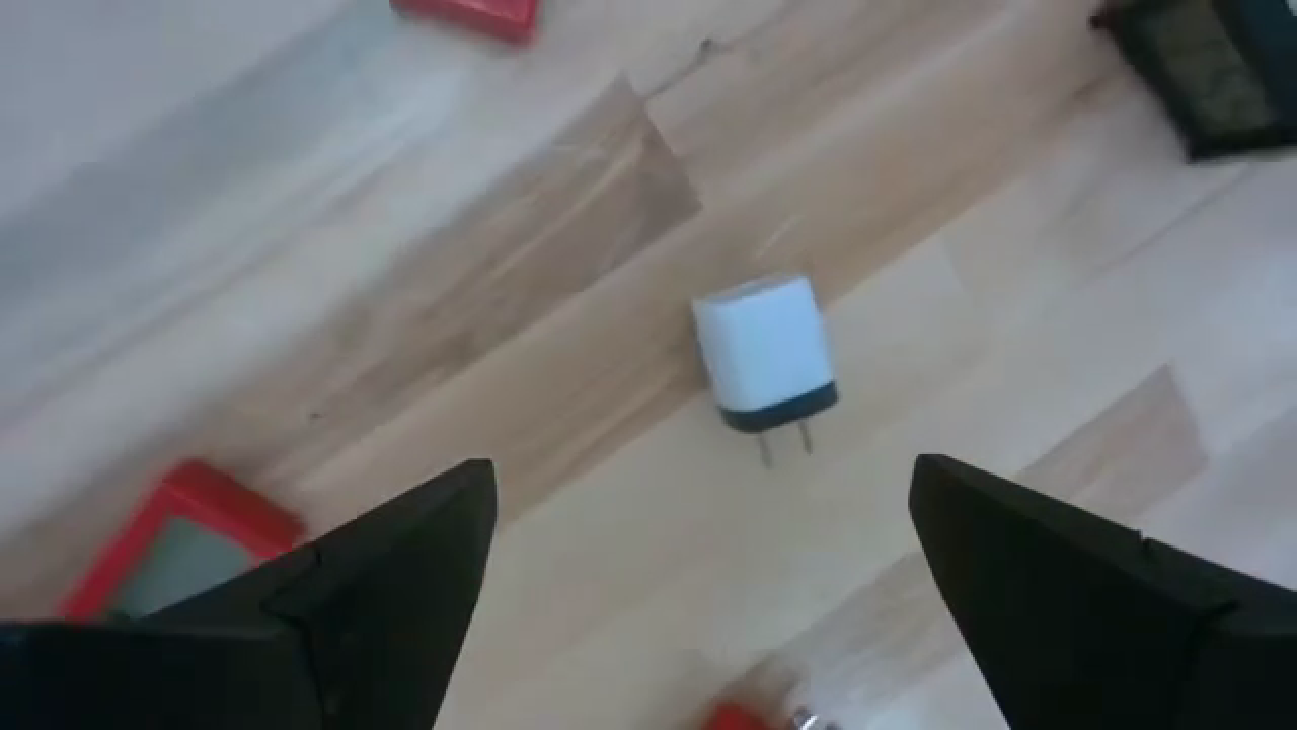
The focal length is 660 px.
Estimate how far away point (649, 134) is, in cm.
17.4
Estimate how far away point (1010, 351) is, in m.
0.209
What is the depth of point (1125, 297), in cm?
21.5
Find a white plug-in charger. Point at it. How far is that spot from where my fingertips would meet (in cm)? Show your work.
Where the fingertips would meet: at (713, 486), depth ≈ 11.0 cm
White plug-in charger: at (767, 355), depth ≈ 16.1 cm
Ahead = object depth - fingertip depth = 16.1 - 11.0 = 5.1 cm
Right of the fingertips ≈ 1.8 cm
Down from the fingertips ≈ -2.3 cm
Distance = √(ahead² + right² + down²) = √(5.1² + 1.8² + (-2.3)²) = 5.9 cm
